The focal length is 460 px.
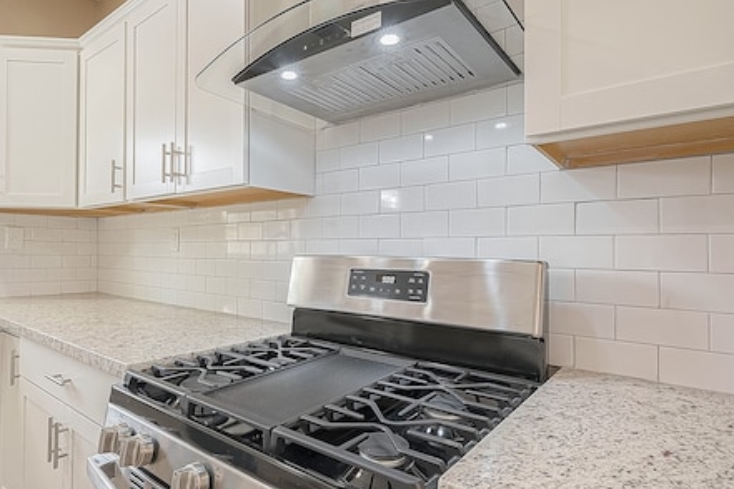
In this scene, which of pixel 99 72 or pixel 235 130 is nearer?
pixel 235 130

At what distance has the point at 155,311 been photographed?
2.00 metres

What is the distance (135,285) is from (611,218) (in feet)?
7.75

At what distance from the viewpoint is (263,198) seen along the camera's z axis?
179cm

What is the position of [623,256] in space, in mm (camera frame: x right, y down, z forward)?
(589, 29, 1111)

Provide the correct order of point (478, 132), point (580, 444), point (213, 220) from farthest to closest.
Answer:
point (213, 220) > point (478, 132) > point (580, 444)

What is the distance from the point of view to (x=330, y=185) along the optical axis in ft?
5.40

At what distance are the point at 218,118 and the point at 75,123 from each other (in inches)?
48.9

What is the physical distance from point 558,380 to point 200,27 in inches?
62.1

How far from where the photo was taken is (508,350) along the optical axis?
1101 millimetres

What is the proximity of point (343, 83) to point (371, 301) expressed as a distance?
620mm

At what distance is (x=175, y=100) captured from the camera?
66.8 inches

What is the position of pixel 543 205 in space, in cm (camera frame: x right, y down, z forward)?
(44, -10, 121)

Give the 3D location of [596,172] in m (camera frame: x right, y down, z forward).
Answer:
(0.54, -0.17, 1.14)

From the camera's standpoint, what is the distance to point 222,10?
1.51 meters

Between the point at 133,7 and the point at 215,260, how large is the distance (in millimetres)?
1144

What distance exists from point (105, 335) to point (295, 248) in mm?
713

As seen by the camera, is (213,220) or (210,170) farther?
(213,220)

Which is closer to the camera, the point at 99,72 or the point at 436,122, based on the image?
the point at 436,122

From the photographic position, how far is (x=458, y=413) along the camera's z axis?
844 mm

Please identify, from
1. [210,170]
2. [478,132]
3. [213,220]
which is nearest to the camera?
[478,132]

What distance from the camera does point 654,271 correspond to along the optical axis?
1.08m

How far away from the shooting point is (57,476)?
1372 millimetres
